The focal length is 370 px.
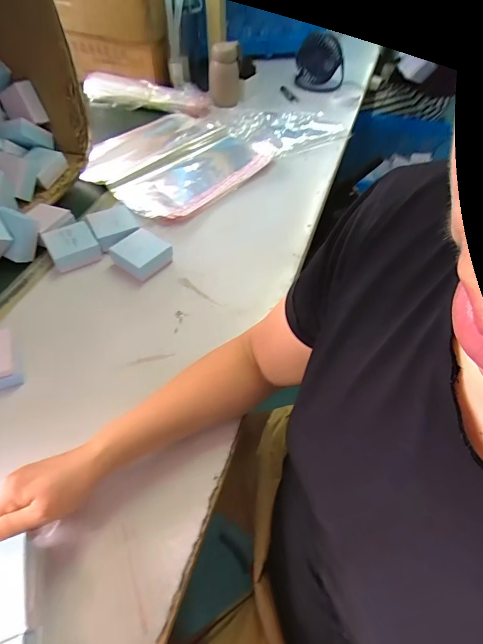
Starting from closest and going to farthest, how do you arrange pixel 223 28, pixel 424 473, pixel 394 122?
pixel 424 473
pixel 223 28
pixel 394 122

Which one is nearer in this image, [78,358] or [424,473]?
[424,473]

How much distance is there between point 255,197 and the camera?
0.785 m

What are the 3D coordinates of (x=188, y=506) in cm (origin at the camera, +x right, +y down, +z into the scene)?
(-5.8, 20.4, 41.0)

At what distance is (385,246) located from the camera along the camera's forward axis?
0.821ft

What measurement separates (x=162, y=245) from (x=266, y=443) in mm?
365

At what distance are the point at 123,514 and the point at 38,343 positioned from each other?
0.864ft

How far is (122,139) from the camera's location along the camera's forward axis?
0.897 meters

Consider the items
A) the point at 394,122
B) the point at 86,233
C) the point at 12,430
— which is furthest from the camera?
the point at 394,122

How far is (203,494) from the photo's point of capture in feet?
1.376

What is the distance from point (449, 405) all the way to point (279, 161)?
0.760 meters

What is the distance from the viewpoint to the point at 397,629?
218 millimetres

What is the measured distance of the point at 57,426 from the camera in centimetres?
48.2

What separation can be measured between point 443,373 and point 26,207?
76.9cm

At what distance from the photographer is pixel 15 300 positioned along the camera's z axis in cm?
58.4

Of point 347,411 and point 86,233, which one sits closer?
point 347,411

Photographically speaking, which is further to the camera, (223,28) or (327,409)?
(223,28)

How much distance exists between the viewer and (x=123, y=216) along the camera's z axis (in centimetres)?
67.1

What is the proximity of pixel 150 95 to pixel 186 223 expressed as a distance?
527mm

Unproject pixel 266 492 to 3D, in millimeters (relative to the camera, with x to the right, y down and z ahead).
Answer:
(37, 247, 538)

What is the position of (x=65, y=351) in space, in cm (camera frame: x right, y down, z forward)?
(-24.7, 4.1, 52.0)

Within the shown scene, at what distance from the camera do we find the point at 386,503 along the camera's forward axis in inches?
9.08

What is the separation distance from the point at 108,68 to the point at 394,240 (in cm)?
113.1
